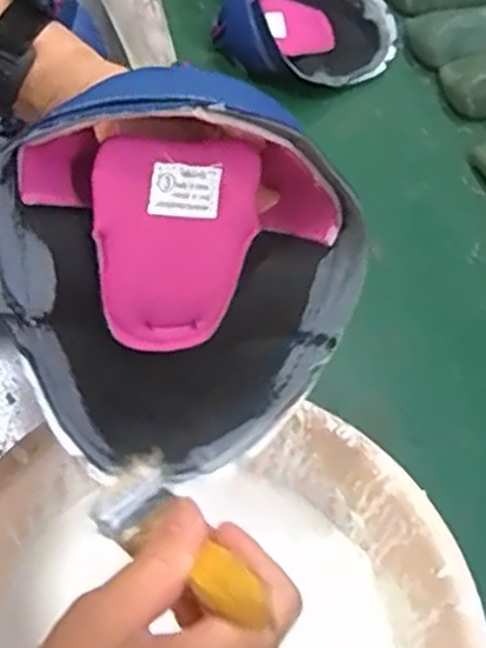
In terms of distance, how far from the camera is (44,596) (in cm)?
54.6

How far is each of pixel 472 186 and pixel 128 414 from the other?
24.29 inches

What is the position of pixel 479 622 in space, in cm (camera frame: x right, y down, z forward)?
(13.1, 16.6, 48.1)

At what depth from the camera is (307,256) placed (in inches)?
16.66

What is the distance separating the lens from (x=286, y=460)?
0.575 metres

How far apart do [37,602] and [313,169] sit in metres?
0.345

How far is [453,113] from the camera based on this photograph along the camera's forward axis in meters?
0.993

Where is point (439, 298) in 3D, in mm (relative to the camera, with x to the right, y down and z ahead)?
(193, -28, 831)

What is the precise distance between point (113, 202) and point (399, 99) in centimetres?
71.2

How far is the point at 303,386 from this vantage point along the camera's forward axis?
1.404ft

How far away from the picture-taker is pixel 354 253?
41.0 cm

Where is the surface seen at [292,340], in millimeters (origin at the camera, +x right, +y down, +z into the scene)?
(24, 8, 427)

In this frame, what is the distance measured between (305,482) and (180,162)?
0.920 feet

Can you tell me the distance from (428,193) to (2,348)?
503 millimetres

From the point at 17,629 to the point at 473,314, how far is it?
20.19 inches

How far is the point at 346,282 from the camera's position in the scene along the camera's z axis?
41.6 cm

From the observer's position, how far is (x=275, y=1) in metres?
0.987

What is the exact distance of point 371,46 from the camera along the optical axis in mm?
1026
